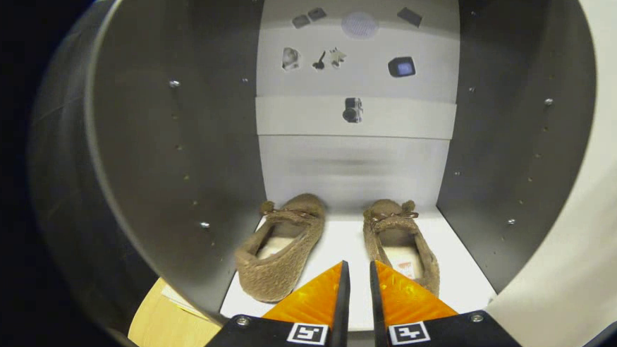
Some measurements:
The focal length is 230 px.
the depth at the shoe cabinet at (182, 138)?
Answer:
About 20.0 cm
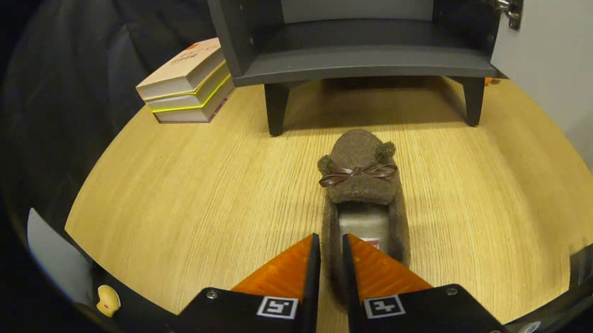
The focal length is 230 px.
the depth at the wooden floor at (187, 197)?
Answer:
About 28.2 cm
